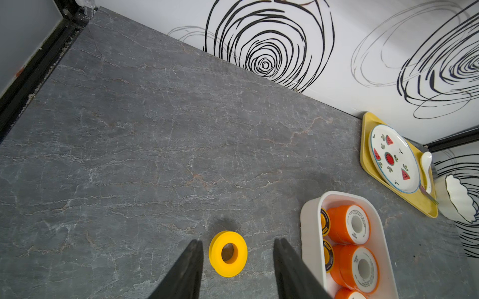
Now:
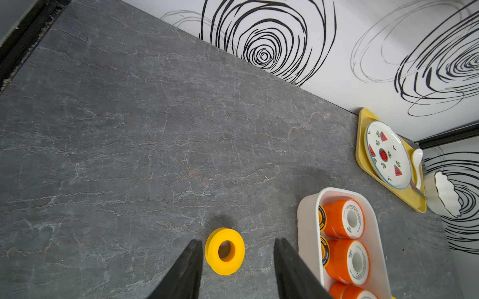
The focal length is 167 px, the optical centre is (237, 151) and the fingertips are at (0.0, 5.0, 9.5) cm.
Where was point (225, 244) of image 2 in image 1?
[228, 246]
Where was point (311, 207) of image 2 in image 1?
[314, 211]
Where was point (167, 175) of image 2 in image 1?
[173, 179]
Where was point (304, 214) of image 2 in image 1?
[307, 218]
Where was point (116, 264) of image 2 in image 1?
[125, 264]
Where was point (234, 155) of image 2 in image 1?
[237, 160]
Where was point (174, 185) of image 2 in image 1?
[179, 189]
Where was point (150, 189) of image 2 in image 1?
[156, 193]
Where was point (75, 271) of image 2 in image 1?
[87, 270]
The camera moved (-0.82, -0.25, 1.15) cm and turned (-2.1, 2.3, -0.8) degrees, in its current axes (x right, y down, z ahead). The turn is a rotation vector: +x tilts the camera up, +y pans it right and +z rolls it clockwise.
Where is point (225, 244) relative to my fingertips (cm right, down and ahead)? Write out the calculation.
Same point in image 1: (228, 246)
Lens distortion: small
Without the rotation = (228, 246) rotated by (2.1, -2.3, 0.8) degrees = (220, 238)
Disparity in y = 238 − 244 = -6 px, too small to triangulate
Depth by eye ≈ 27.3 cm
Right of the camera ≈ -2.0 cm
Down from the camera ≈ 14.2 cm
From the fingertips = (right, down, depth) − fingertips = (-2.0, 14.2, 27.3) − (0.0, 5.0, 9.5) = (-2.0, 9.2, 17.8) cm
Between the fingers? no
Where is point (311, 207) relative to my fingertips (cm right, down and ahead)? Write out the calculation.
Same point in image 1: (314, 211)
Lens distortion: small
Without the rotation = (314, 211) rotated by (2.1, -2.3, 0.8) degrees = (304, 204)
Disparity in x = 304 − 311 = -7 px, too small to triangulate
Depth by eye ≈ 30.1 cm
Right of the camera ≈ 13.3 cm
Down from the camera ≈ 9.6 cm
From the fingertips = (right, down, depth) − fingertips = (13.3, 9.6, 30.1) − (0.0, 5.0, 9.5) = (13.3, 4.6, 20.6) cm
Between the fingers? no
